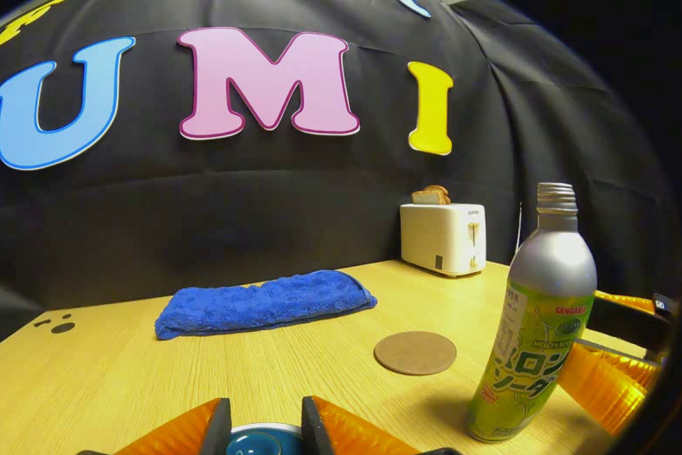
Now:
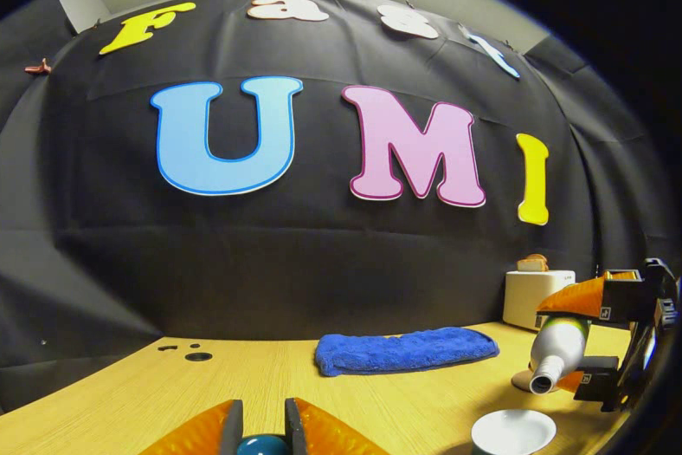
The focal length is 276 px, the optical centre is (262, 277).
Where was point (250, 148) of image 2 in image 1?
[75, 114]
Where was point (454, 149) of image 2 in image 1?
[316, 76]
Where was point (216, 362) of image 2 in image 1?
[76, 332]
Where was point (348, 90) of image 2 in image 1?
[186, 35]
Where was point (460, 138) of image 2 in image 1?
[325, 64]
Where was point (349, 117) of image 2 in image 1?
[183, 61]
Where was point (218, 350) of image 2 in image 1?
[83, 318]
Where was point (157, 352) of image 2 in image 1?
[32, 328]
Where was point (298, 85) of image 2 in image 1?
[130, 42]
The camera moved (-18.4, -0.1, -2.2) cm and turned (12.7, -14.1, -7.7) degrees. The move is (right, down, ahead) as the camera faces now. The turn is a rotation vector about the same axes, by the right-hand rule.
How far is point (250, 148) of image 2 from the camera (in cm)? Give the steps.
Same point in image 1: (75, 114)
Lens distortion: too large to triangulate
Estimated depth ≈ 52.0 cm
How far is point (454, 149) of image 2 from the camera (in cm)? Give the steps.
Same point in image 1: (316, 76)
Lens distortion: too large to triangulate
Estimated depth ≈ 48.6 cm
